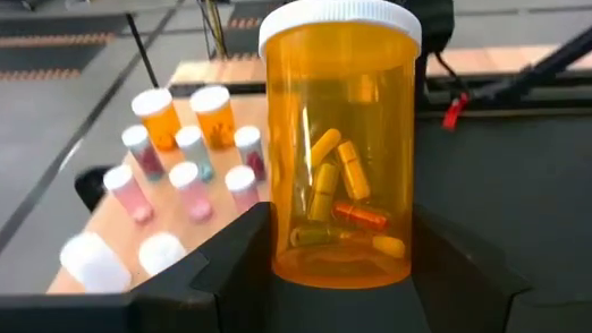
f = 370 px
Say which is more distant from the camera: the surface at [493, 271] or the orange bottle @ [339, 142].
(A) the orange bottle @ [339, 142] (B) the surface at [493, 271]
(A) the orange bottle @ [339, 142]
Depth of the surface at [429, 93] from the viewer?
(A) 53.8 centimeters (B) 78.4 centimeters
(A) 53.8 centimeters
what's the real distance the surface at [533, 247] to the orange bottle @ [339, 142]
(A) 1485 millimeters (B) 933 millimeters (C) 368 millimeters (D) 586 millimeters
(C) 368 millimeters
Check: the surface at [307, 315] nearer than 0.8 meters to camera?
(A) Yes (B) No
(A) Yes
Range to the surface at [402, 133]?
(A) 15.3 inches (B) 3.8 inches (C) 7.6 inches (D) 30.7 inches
(B) 3.8 inches
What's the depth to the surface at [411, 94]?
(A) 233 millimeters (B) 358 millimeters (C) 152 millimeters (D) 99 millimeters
(D) 99 millimeters
